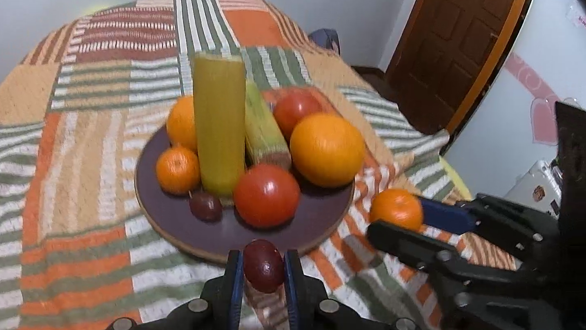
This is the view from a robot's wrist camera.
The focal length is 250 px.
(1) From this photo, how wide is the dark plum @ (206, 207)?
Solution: 0.028 metres
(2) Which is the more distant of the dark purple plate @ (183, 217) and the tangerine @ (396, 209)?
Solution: The dark purple plate
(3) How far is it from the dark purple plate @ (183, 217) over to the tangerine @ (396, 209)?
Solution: 0.145 metres
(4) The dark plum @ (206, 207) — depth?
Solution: 0.181 metres
